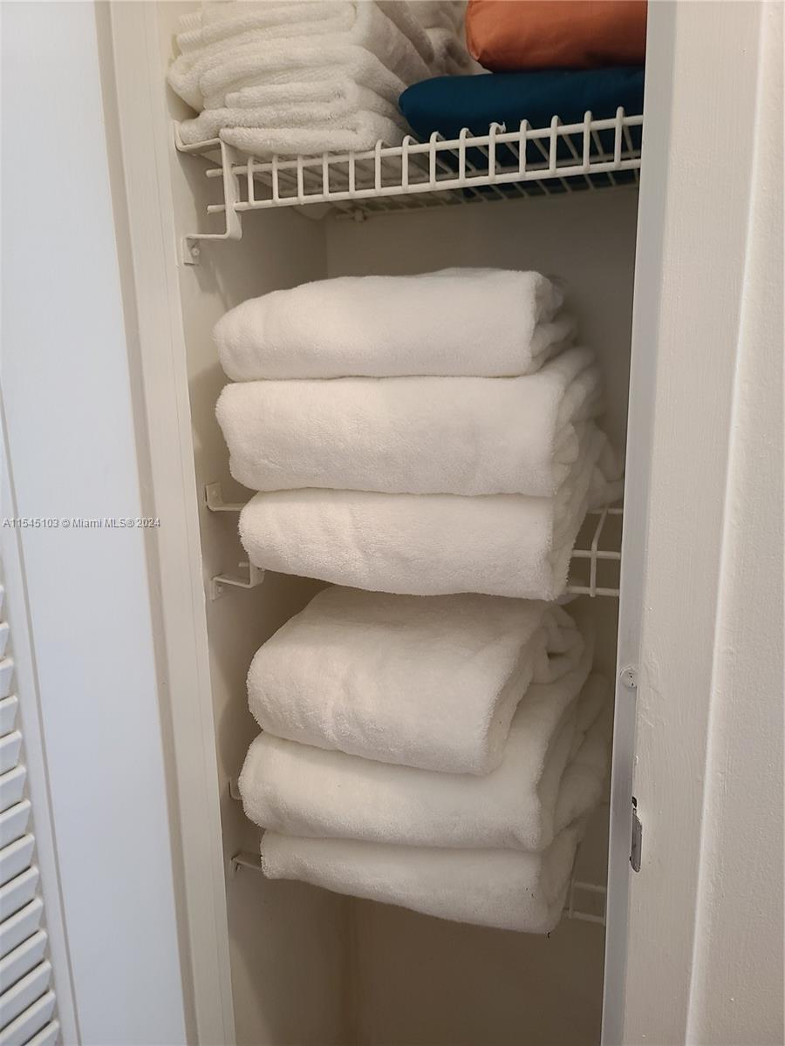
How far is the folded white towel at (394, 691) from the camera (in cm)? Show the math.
Endpoints: (268, 639), (567, 671)
Actual size ≈ 33.5 cm
Size in the image = √((567 − 268)² + (671 − 639)²) = 301 px
Focal length ≈ 760 px
Distance = focal length × actual size / size in the image = 760 × 33.5 / 301 = 84.6 cm
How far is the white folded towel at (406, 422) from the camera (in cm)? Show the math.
Endpoints: (227, 451), (593, 415)
Actual size ≈ 38.3 cm
Size in the image = √((593 − 227)² + (451 − 415)²) = 368 px
Distance = focal length × actual size / size in the image = 760 × 38.3 / 368 = 79.1 cm
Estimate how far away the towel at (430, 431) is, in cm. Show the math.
Endpoints: (227, 454), (593, 416)
Actual size ≈ 38.4 cm
Size in the image = √((593 − 227)² + (454 − 416)²) = 368 px
Distance = focal length × actual size / size in the image = 760 × 38.4 / 368 = 79.3 cm
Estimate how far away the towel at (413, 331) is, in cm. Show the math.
Endpoints: (215, 331), (570, 324)
Actual size ≈ 36.0 cm
Size in the image = √((570 − 215)² + (331 − 324)²) = 355 px
Distance = focal length × actual size / size in the image = 760 × 36.0 / 355 = 77.1 cm
